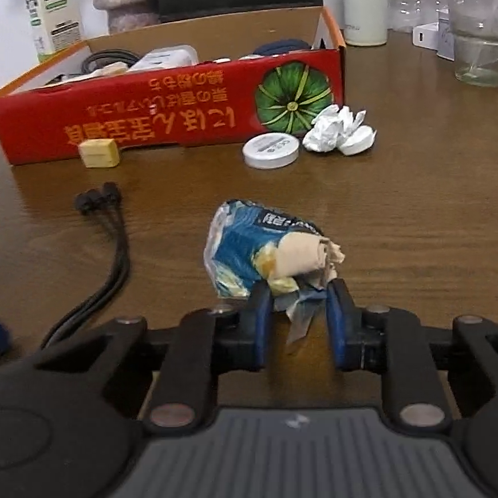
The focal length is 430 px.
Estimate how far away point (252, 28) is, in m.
0.492
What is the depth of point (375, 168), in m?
0.289
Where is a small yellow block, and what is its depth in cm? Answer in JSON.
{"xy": [101, 153], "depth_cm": 31.4}
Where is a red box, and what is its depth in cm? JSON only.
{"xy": [161, 115], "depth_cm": 31.7}
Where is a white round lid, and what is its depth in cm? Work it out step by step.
Position in the image: (271, 150)
Edges: (242, 151), (298, 151)
Span in the image = 298 - 242 = 56 px
Real span: about 4.0 cm
Depth = focal length * real span / span in the image = 430 * 4.0 / 56 = 30.7 cm
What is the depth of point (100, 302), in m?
0.196
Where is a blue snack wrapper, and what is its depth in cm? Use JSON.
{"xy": [261, 252], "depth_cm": 14.2}
